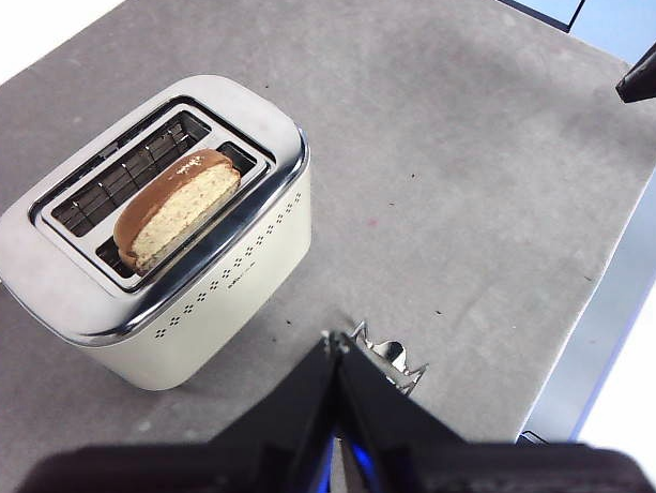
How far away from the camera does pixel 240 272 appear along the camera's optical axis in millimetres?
418

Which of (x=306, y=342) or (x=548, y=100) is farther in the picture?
(x=548, y=100)

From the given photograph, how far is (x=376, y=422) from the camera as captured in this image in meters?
0.084

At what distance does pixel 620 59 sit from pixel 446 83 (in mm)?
271

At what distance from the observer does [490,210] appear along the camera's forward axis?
60.0cm

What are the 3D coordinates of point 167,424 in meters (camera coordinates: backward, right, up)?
(-0.480, -0.157, -0.175)

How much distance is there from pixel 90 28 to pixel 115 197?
0.454 meters

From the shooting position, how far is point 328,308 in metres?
0.538

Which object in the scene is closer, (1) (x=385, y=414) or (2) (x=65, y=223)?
(1) (x=385, y=414)

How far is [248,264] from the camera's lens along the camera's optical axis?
0.423 meters

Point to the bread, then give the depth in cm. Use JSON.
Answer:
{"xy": [183, 203], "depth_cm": 36.2}

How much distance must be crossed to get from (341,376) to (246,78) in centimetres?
65.7

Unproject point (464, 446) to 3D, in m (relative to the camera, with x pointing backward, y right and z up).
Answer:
(-0.057, 0.016, -0.023)

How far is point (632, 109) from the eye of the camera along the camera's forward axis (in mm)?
678

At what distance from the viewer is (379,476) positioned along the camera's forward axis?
0.072 meters

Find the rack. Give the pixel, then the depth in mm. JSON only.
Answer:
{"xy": [386, 353], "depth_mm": 508}

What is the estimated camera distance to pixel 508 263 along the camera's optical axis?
566 mm

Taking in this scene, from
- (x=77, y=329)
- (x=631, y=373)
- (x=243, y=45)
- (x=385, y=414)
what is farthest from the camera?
(x=243, y=45)

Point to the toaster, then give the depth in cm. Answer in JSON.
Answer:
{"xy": [232, 284], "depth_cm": 41.9}

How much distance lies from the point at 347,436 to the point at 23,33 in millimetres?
766
